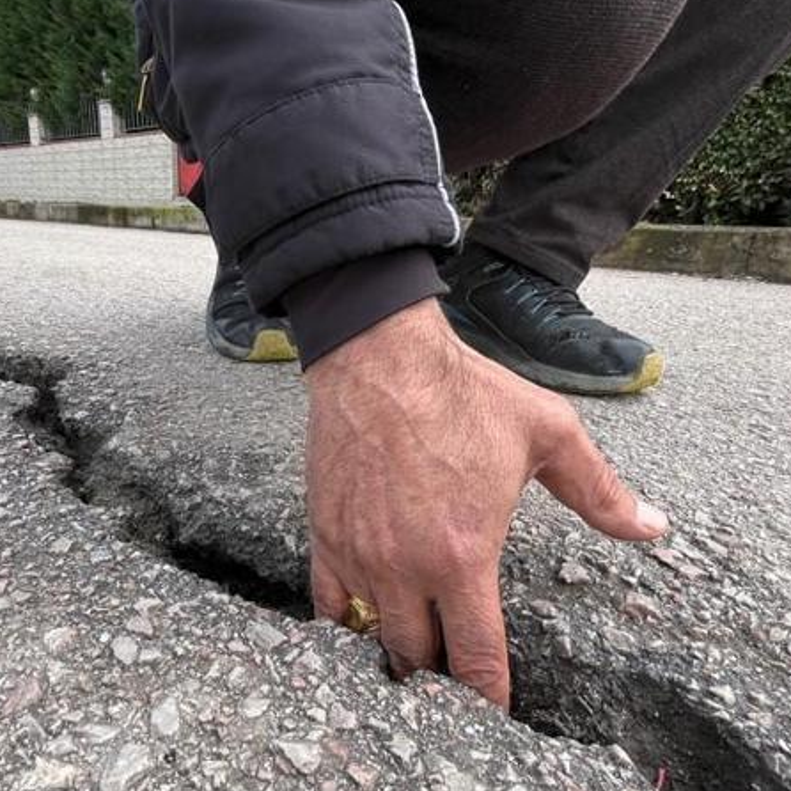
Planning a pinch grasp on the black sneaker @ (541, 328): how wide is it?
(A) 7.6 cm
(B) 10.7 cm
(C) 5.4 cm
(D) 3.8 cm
(B)
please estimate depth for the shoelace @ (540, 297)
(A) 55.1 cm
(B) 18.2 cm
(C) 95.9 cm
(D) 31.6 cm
(C)
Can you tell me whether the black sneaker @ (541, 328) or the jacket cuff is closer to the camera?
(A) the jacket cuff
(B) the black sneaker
(A)
